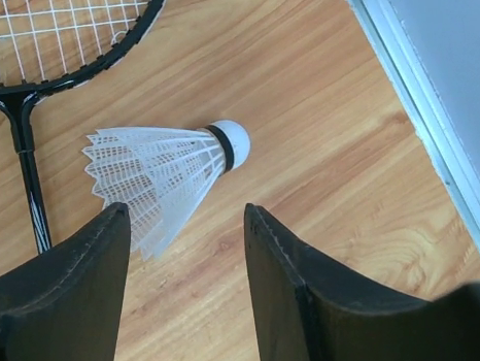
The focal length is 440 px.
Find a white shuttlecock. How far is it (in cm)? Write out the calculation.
Pixel: (157, 167)
Opposite edges: (119, 128), (201, 201)
Size in pixels = sqrt((201 - 119)^2 + (201 - 128)^2) = 110 px
Physical size: about 5.3 cm
Distance = focal length * physical size / size in pixels = 440 * 5.3 / 110 = 21.2 cm
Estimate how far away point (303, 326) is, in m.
0.074
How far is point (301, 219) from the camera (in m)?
0.257
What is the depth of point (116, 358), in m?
0.224
